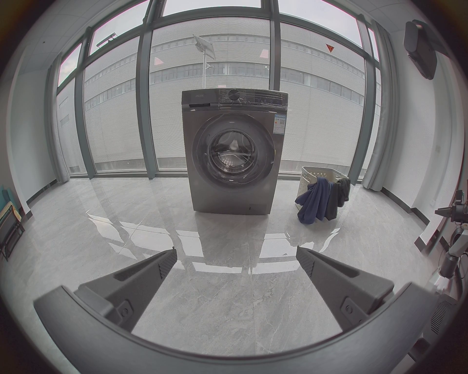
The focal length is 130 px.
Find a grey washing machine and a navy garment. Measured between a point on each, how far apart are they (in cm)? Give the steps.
Grey washing machine: pixel (233, 129), depth ~ 67.0 cm
Navy garment: pixel (314, 200), depth ~ 79.1 cm
Difference across the image ~ 70.5 cm
Depth difference = 79.1 - 67.0 = 12.1 cm
Total distance = sqrt(difference across the image**2 + depth difference**2) = sqrt(70.5**2 + 12.1**2) = 71.5 cm
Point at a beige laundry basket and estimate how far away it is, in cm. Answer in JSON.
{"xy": [309, 174], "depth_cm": 84.1}
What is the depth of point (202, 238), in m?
0.76
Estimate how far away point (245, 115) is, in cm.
63.0
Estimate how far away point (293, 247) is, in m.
0.69
